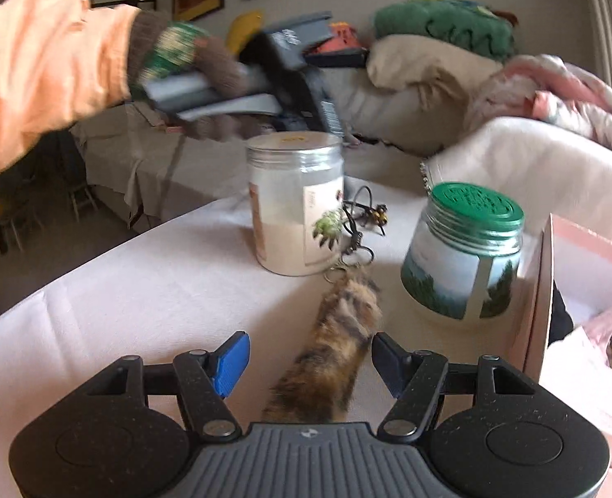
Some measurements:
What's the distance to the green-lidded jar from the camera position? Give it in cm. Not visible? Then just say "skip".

15.5 centimeters

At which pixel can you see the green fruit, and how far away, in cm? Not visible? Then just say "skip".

skip

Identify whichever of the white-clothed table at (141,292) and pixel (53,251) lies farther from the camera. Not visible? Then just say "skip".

pixel (53,251)

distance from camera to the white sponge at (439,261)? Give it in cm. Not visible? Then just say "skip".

skip

